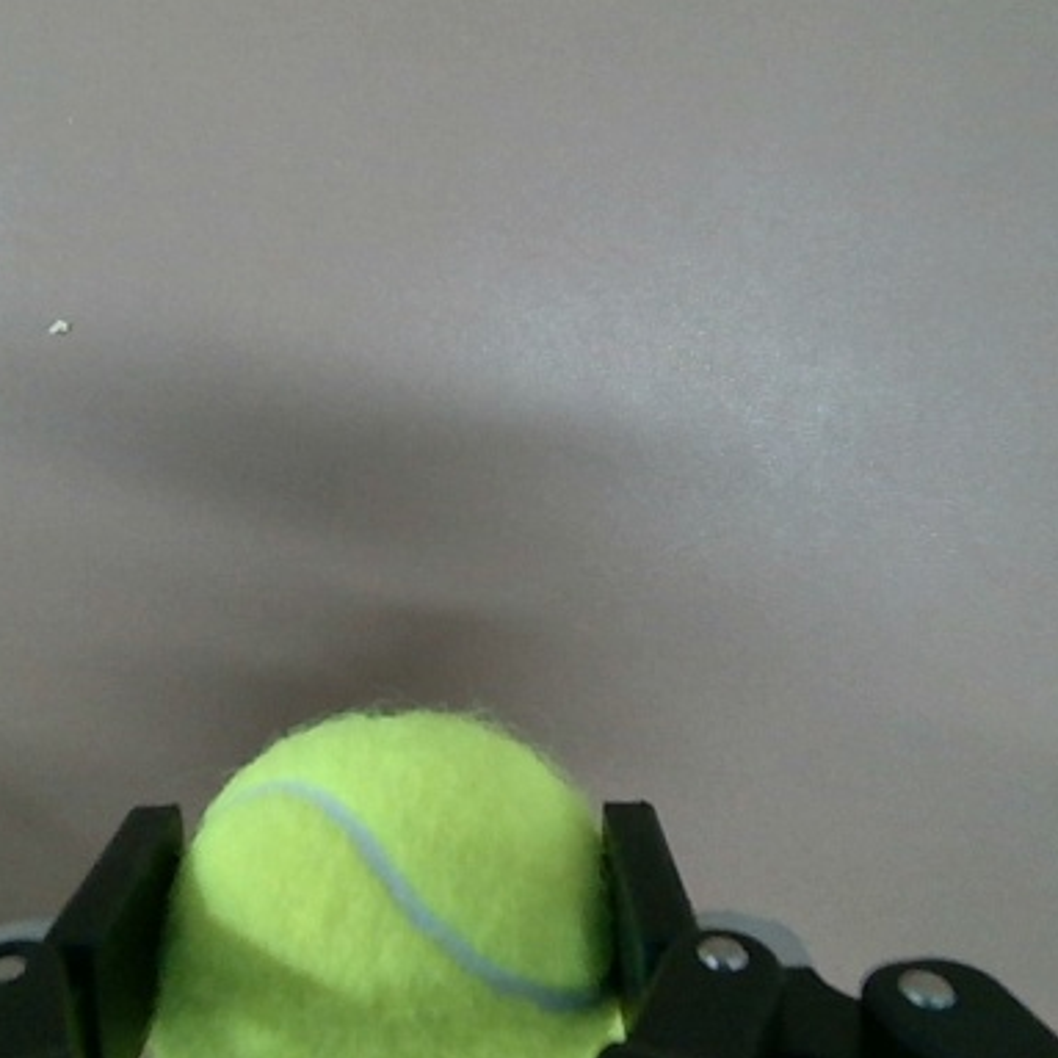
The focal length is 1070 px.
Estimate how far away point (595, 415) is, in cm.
30.4
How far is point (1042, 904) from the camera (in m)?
0.297
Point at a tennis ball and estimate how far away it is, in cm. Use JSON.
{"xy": [385, 946], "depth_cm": 12.2}
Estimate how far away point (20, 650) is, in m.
0.320
